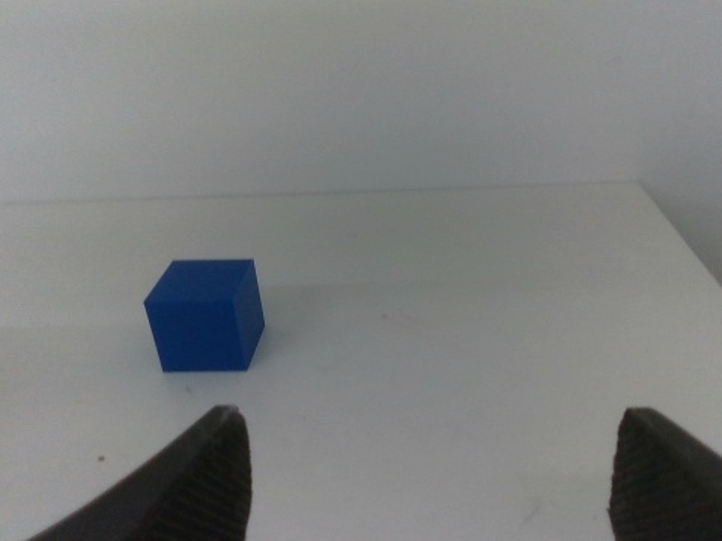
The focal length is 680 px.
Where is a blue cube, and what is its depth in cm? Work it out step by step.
Pixel: (205, 314)
Endpoints: (148, 317), (262, 314)
Apparent size = √((262 - 148)² + (317 - 314)²) = 114 px
Real size ≈ 7.1 cm
Depth = focal length × real size / apparent size = 680 × 7.1 / 114 = 42.4 cm
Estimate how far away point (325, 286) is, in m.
0.493
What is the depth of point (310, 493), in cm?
32.8
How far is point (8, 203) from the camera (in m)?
0.645
